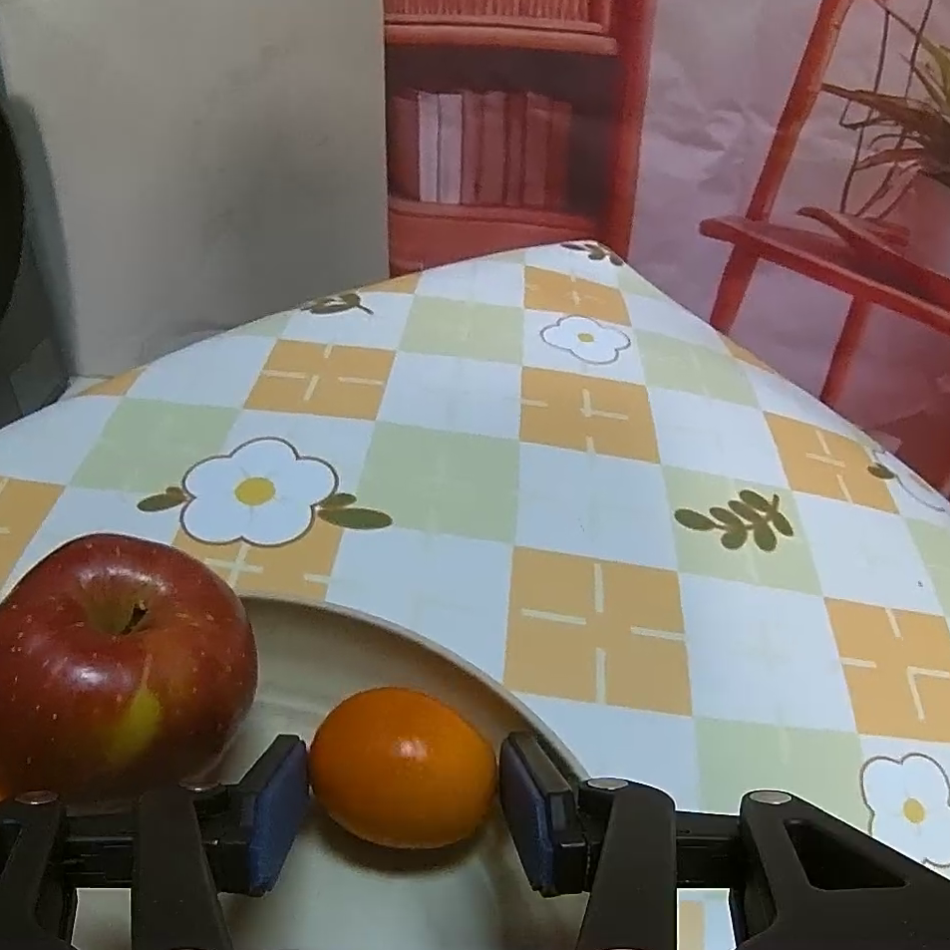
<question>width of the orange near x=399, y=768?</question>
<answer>0.038m</answer>
